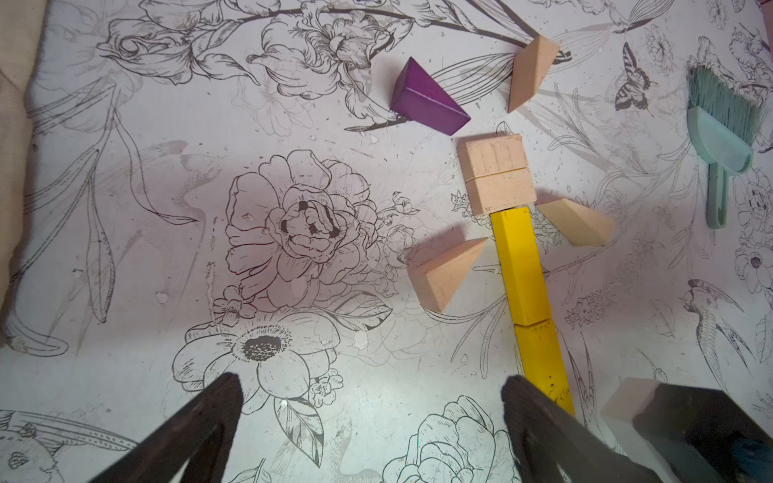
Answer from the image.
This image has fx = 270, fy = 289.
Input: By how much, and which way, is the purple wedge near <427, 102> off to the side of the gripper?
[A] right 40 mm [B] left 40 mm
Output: [A]
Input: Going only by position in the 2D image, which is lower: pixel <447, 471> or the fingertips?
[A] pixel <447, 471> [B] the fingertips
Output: [A]
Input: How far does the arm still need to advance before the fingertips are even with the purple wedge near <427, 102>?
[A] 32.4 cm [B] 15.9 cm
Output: [B]
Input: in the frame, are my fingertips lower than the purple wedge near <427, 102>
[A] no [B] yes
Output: [B]
